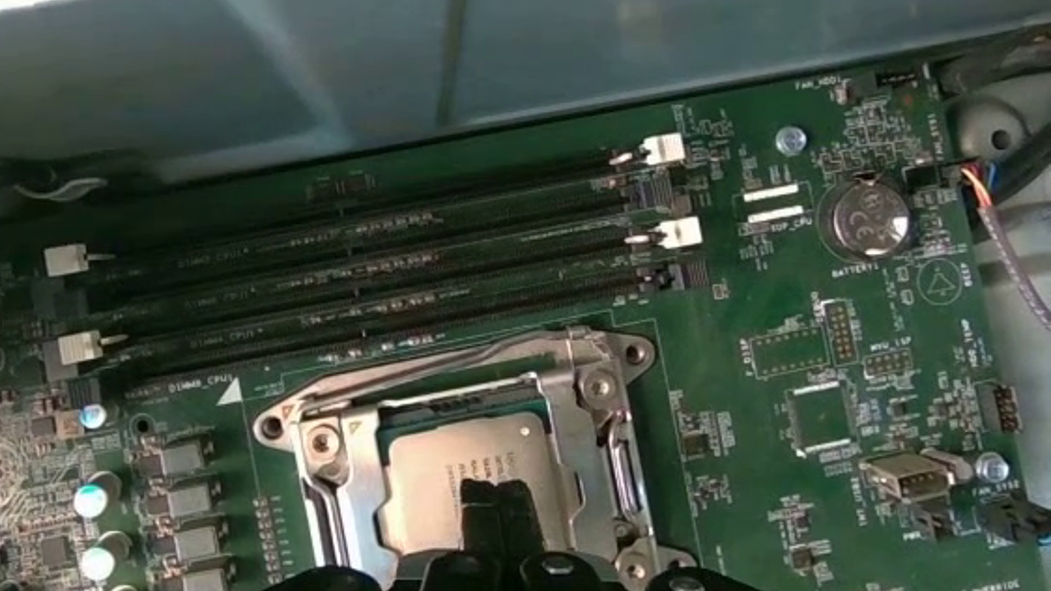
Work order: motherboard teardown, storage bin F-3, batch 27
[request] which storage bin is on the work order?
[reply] The storage bin is F-3.
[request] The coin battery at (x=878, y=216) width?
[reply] about 0.9 inches
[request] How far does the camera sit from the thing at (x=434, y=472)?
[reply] about 7.1 inches
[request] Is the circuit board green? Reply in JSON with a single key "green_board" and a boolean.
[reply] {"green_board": true}
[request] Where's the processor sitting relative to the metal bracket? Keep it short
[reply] inside the metal socket frame
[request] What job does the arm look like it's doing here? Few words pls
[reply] working on a CPU in its socket
